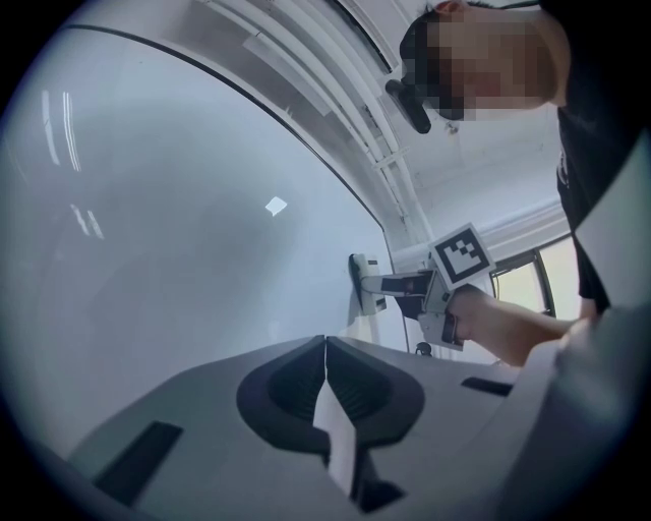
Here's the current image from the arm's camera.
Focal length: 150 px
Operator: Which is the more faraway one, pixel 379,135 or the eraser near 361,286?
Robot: pixel 379,135
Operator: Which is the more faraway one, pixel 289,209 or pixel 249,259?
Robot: pixel 289,209
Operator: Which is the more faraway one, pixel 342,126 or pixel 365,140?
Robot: pixel 342,126
